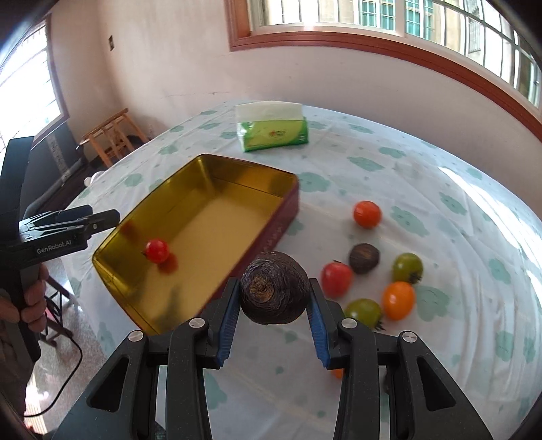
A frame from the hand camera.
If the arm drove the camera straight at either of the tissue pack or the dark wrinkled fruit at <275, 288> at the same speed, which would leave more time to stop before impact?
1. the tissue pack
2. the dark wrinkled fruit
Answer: 1
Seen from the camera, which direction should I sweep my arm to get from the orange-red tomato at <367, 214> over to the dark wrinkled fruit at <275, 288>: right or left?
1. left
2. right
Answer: 1
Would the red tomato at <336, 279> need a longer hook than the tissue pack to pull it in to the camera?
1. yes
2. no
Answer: 2
